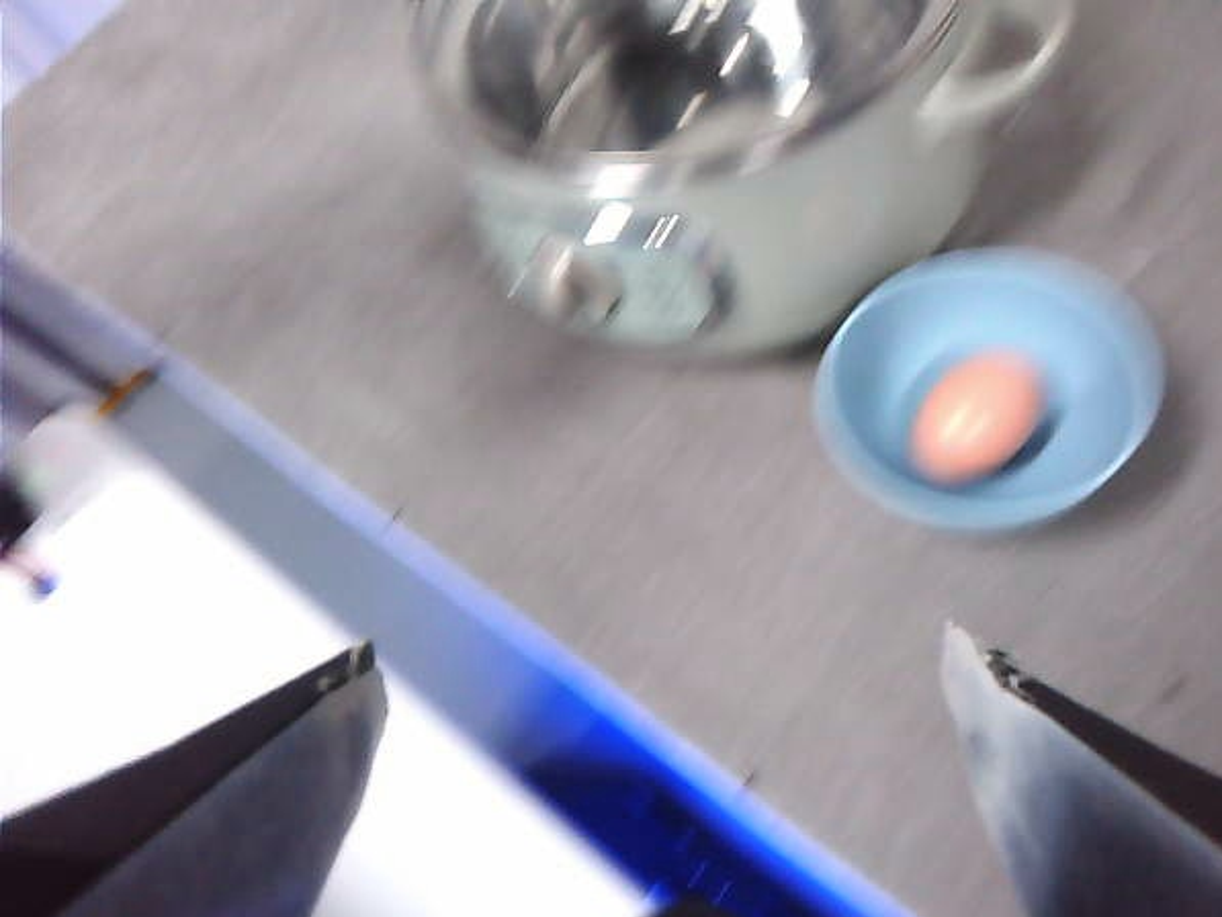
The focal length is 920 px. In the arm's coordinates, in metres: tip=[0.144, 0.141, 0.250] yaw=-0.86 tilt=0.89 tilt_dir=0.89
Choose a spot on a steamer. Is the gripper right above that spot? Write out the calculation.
Steamer: at (821, 205)
Spot straight below the gripper: (805, 870)
Error right in the image ≈ 0.030 m
Error up in the image ≈ 0.221 m
Image right, in the arm's axes = (cos(yaw), sin(yaw)) = (cos(-0.86), sin(-0.86)) = (0.652, -0.758)
Image up, in the arm's axes = (-sin(yaw), cos(yaw)) = (0.758, 0.652)
Move = error right × image right + error up × image up = 0.030 × (0.652, -0.758) + 0.221 × (0.758, 0.652) = (0.187, 0.121) m
New position = tip + move = (0.144, 0.141) + (0.187, 0.121) = (0.331, 0.262) m
Distance to move = √(0.187² + 0.121²) = 0.223 m
Lined up (within 0.02 m)? 0.223 ≥ 0.02, so no
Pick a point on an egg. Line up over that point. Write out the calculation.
Egg: at (975, 418)
Spot straight below the gripper: (805, 870)
Error right in the image ≈ 0.081 m
Error up in the image ≈ 0.159 m
Image right, in the arm's axes = (cos(yaw), sin(yaw)) = (cos(-0.86), sin(-0.86)) = (0.652, -0.758)
Image up, in the arm's axes = (-sin(yaw), cos(yaw)) = (0.758, 0.652)
Move = error right × image right + error up × image up = 0.081 × (0.652, -0.758) + 0.159 × (0.758, 0.652) = (0.173, 0.042) m
New position = tip + move = (0.144, 0.141) + (0.173, 0.042) = (0.317, 0.183) m
Distance to move = √(0.173² + 0.042²) = 0.178 m
Lined up to begin with (within 0.02 m)? 0.178 ≥ 0.02, so no
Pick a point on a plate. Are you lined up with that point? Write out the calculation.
Plate: at (1087, 338)
Spot straight below the gripper: (805, 870)
Error right in the image ≈ 0.128 m
Error up in the image ≈ 0.189 m
Image right, in the arm's axes = (cos(yaw), sin(yaw)) = (cos(-0.86), sin(-0.86)) = (0.652, -0.758)
Image up, in the arm's axes = (-sin(yaw), cos(yaw)) = (0.758, 0.652)
Move = error right × image right + error up × image up = 0.128 × (0.652, -0.758) + 0.189 × (0.758, 0.652) = (0.227, 0.026) m
New position = tip + move = (0.144, 0.141) + (0.227, 0.026) = (0.371, 0.167) m
Distance to move = √(0.227² + 0.026²) = 0.228 m
Lined up (within 0.02 m)? 0.228 ≥ 0.02, so no
